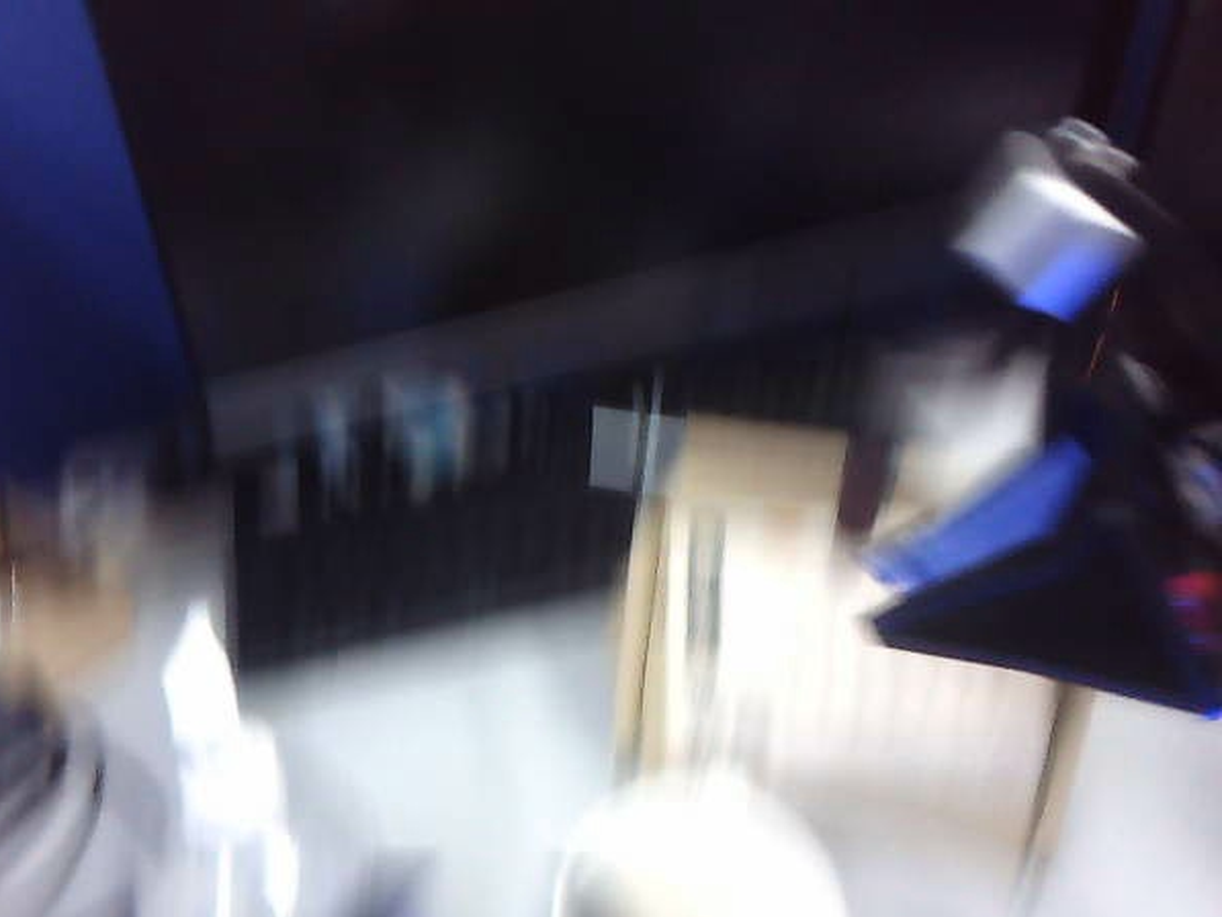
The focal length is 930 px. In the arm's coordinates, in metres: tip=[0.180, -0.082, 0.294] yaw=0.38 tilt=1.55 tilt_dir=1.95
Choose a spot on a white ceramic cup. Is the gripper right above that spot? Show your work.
White ceramic cup: pixel (701, 891)
Spot straight below the gripper: below the picture
Gap right in the picture ~ 0.042 m
Gap up in the picture ~ 0.205 m
Picture right, in the arm's axes = (cos(yaw), sin(yaw)) = (cos(0.38), sin(0.38)) = (0.929, 0.371)
Picture up, in the arm's axes = (-sin(yaw), cos(yaw)) = (-0.371, 0.929)
Move = gap right * picture right + gap up * picture up = 0.042 * (0.929, 0.371) + 0.205 * (-0.371, 0.929) = (-0.037, 0.206) m
New position = tip + move = (0.180, -0.082) + (-0.037, 0.206) = (0.143, 0.124) m
Distance to move = sqrt((-0.037)**2 + 0.206**2) = 0.209 m
Lined up (within 0.02 m)? 0.209 >= 0.02, so no
